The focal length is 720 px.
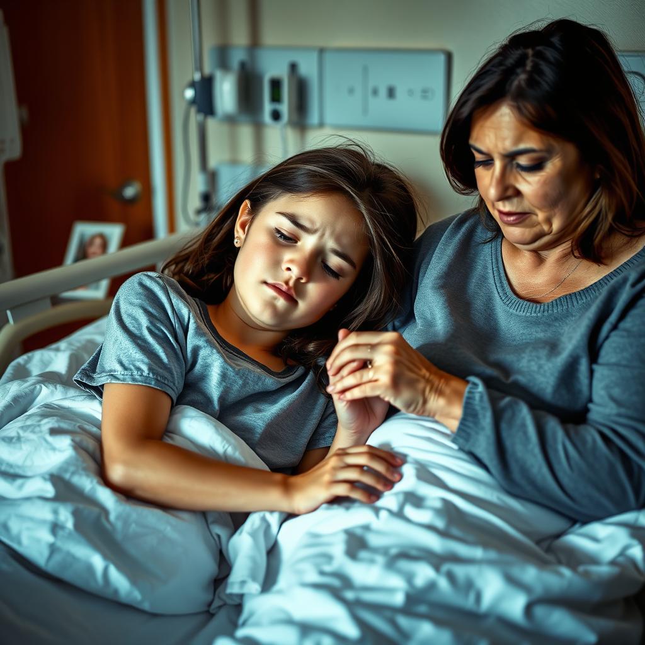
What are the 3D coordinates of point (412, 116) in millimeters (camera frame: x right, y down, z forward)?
(237, -539, 1882)

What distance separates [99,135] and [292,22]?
2.70 feet

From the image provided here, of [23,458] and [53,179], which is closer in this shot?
[23,458]

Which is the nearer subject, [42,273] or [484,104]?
[484,104]

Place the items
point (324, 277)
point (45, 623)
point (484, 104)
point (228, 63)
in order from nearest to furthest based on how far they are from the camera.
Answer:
1. point (45, 623)
2. point (484, 104)
3. point (324, 277)
4. point (228, 63)

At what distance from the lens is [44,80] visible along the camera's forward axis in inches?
87.2

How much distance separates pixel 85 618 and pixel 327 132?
146 centimetres

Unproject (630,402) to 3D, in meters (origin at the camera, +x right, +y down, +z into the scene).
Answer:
(0.43, 0.11, 0.99)

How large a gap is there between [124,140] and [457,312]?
1.67m

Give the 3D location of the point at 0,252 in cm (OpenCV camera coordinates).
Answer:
(-87, -19, 195)

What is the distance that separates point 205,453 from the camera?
1127 millimetres

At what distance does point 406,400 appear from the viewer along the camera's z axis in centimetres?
106

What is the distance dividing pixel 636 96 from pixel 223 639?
1181mm

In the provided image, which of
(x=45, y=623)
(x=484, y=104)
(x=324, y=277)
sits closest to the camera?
(x=45, y=623)

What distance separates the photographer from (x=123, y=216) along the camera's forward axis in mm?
2529

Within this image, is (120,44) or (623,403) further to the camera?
(120,44)

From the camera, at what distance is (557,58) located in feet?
3.45

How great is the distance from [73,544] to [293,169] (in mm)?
780

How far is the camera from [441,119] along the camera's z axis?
1.85 meters

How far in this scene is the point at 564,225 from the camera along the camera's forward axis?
3.70 ft

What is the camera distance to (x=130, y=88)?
2.43 meters

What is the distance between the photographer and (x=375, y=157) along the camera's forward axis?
5.30ft

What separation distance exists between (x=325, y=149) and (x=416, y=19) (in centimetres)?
63
